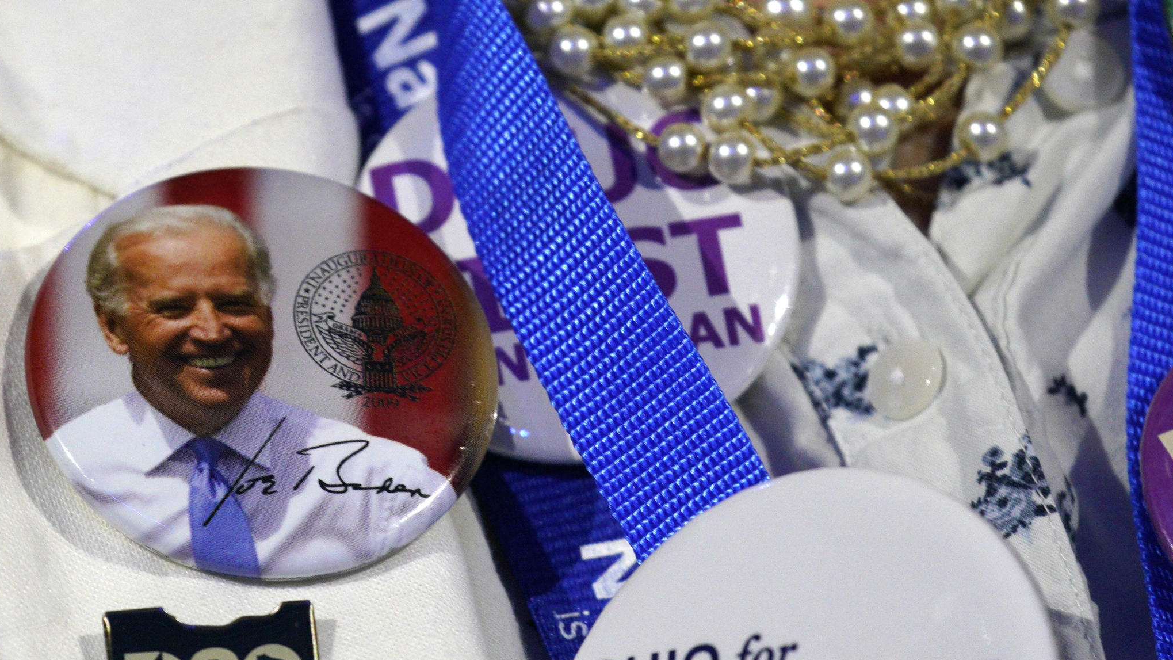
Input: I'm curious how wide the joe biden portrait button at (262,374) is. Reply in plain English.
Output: I'd say 5.9 cm.
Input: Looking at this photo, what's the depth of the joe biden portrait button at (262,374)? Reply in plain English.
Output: 23.7 cm, roughly.
